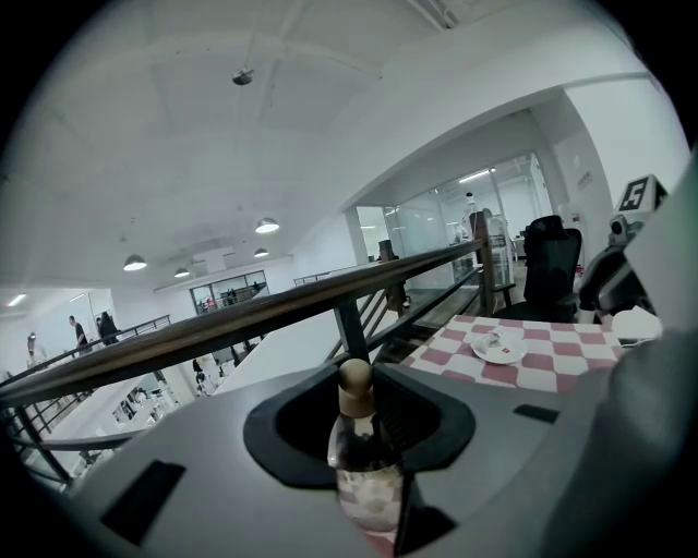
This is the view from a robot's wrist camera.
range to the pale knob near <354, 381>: 0.1 m.
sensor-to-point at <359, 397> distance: 0.1 m.
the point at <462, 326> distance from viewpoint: 0.5 m.
